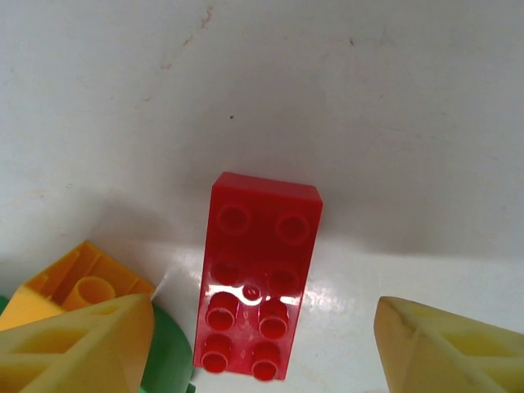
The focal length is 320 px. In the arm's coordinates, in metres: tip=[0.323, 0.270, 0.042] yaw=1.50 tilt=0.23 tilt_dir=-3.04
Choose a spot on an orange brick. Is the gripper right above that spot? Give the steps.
Orange brick: at (78, 286)
Where the gripper would land: (265, 302)
Offset right in the picture ≈ -0.057 m
Offset up in the picture ≈ 0.005 m
Picture right, in the arm's axes = (cos(yaw), sin(yaw)) = (cos(1.50), sin(1.50)) = (0.071, 0.997)
Picture up, in the arm's axes = (-sin(yaw), cos(yaw)) = (-0.997, 0.071)
Move = offset right × picture right + offset up × picture up = -0.057 × (0.071, 0.997) + 0.005 × (-0.997, 0.071) = (-0.009, -0.056) m
Target = tip + move = (0.323, 0.270) + (-0.009, -0.056) = (0.314, 0.214) m
Distance to move = √((-0.009)² + (-0.056)²) = 0.057 m
Lined up (within 0.02 m)? 0.057 ≥ 0.02, so no
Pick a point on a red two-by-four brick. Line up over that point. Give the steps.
Red two-by-four brick: at (258, 274)
Where the gripper would land: (265, 302)
Offset right in the picture ≈ -0.003 m
Offset up in the picture ≈ 0.010 m
Picture right, in the arm's axes = (cos(yaw), sin(yaw)) = (cos(1.50), sin(1.50)) = (0.071, 0.997)
Picture up, in the arm's axes = (-sin(yaw), cos(yaw)) = (-0.997, 0.071)
Move = offset right × picture right + offset up × picture up = -0.003 × (0.071, 0.997) + 0.010 × (-0.997, 0.071) = (-0.010, -0.002) m
Target = tip + move = (0.323, 0.270) + (-0.010, -0.002) = (0.313, 0.268) m
Distance to move = √((-0.010)² + (-0.002)²) = 0.010 m
Lined up to begin with (within 0.02 m)? 0.010 < 0.02, so yes
